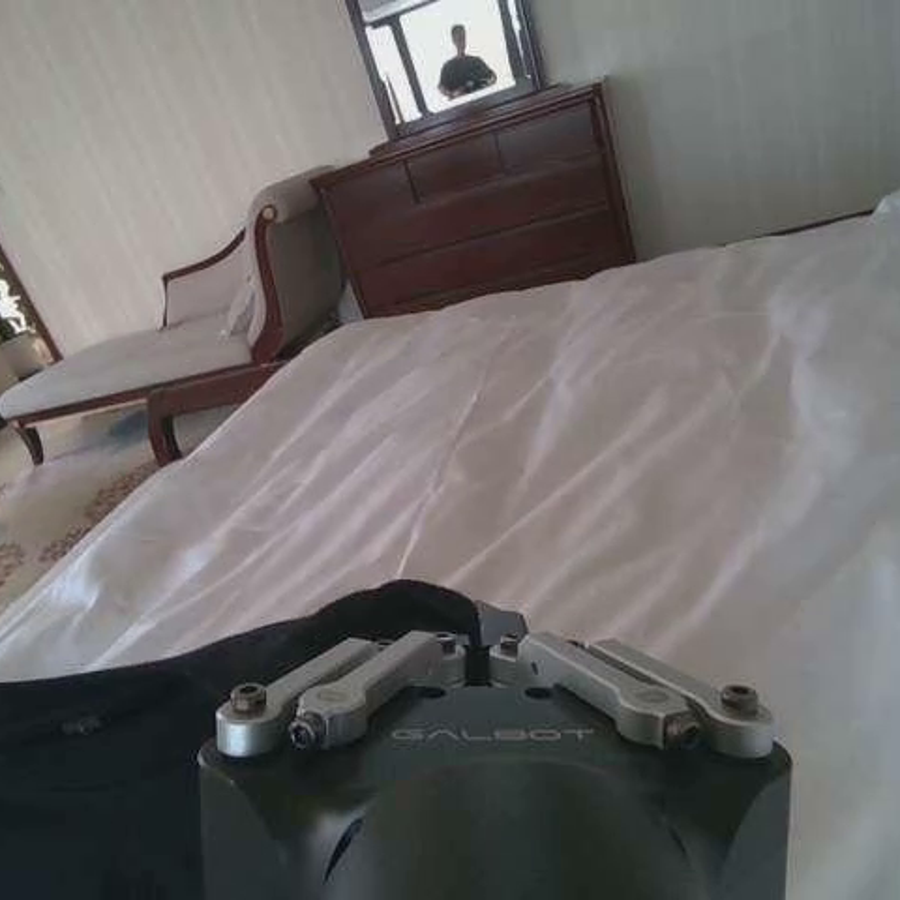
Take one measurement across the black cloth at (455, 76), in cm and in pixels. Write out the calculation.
Physical size ≈ 21.2 cm
Edges: (438, 82), (488, 66)
Apparent size = sqrt((488 - 438)^2 + (82 - 66)^2) = 52 px
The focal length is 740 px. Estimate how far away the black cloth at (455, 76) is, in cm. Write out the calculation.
Depth = focal length * physical size / apparent size = 740 * 21.2 / 52 = 301.7 cm
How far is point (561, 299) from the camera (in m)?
1.33
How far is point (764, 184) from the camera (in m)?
2.96
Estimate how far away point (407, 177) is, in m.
2.81
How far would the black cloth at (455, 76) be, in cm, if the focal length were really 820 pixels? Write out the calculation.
Depth = focal length * physical size / apparent size = 820 * 21.2 / 52 = 334.3 cm
